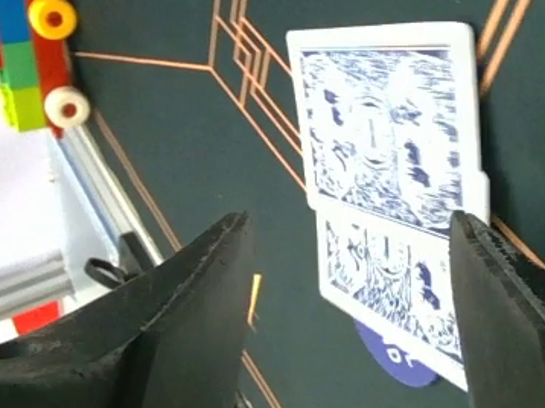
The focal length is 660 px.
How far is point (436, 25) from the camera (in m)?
0.17
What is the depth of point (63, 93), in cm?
45.0
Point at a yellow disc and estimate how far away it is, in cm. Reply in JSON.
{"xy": [52, 14], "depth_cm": 43.4}
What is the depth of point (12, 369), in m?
0.06
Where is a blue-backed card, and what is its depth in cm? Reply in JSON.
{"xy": [382, 76], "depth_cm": 18.7}
